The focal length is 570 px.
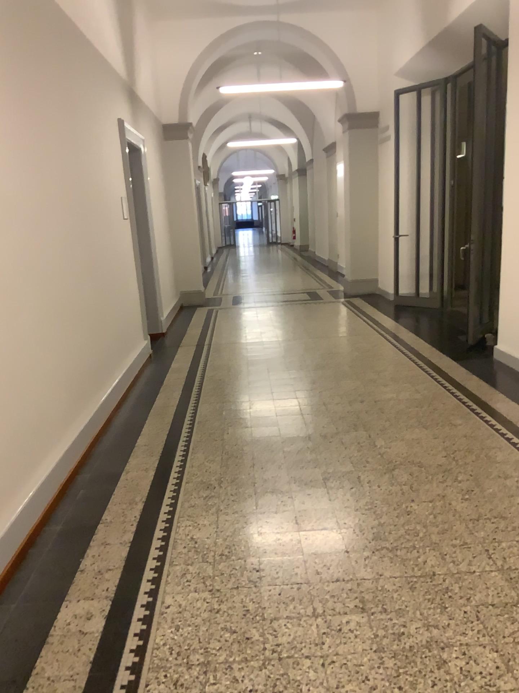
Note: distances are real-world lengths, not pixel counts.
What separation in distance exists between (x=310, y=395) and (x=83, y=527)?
232 centimetres

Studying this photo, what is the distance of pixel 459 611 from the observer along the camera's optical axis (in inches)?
84.6

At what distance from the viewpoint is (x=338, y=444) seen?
3750 mm

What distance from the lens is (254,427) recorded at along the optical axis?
13.5ft

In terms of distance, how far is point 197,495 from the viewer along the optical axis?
3.16 metres

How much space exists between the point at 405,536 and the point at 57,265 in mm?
2497

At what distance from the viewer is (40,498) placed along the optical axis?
2.90m

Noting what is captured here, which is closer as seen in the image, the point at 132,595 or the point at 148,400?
the point at 132,595

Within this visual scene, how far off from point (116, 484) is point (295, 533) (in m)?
1.16

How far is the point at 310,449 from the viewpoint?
145 inches

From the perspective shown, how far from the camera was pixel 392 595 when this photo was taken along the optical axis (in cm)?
226

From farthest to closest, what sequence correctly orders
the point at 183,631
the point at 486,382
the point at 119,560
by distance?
1. the point at 486,382
2. the point at 119,560
3. the point at 183,631

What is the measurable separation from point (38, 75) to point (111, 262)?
5.88ft

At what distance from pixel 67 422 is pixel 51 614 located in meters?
1.48

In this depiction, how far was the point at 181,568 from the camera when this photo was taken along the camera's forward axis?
251 cm

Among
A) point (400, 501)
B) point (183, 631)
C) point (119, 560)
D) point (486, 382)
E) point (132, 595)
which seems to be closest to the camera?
point (183, 631)

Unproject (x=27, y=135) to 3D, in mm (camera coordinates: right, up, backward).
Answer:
(-1269, 1115, -3137)

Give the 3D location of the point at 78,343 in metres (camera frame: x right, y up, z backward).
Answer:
(-1.22, -0.03, -3.88)

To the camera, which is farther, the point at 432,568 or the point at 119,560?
the point at 119,560

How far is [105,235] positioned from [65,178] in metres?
1.06

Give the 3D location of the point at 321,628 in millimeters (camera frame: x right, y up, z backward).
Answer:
(234, -1066, -2111)

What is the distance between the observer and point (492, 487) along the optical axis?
9.99 ft
